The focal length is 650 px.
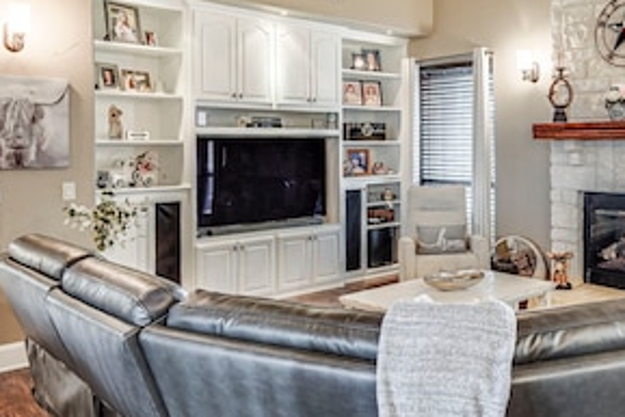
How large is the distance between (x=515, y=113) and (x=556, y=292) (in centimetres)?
196

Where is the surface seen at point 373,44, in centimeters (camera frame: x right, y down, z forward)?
(67, -179, 692)

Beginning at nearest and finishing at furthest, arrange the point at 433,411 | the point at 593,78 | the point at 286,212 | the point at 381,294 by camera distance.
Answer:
1. the point at 433,411
2. the point at 381,294
3. the point at 593,78
4. the point at 286,212

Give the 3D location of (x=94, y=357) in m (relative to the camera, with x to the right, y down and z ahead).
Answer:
(-0.73, 0.51, 2.57)

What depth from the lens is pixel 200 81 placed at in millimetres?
5581

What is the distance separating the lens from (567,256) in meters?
4.78

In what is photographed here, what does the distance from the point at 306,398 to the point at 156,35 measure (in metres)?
4.57

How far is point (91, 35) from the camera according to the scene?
16.1 feet

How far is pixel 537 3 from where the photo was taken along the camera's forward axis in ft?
18.4

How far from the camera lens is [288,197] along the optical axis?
631 centimetres

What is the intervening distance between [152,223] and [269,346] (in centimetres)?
376

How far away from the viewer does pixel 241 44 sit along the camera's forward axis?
5758mm

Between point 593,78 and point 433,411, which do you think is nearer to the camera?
point 433,411

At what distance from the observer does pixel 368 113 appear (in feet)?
23.1

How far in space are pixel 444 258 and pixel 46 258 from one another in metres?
3.01

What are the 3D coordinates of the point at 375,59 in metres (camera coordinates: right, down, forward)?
(0.70, -1.64, 6.98)

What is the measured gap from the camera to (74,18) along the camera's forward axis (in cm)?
483

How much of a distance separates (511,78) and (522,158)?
780 mm

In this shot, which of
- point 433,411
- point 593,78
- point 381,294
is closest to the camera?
point 433,411

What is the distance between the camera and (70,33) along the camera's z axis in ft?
15.8

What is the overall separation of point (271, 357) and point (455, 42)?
17.2 feet

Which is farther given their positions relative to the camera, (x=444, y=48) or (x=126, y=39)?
(x=444, y=48)
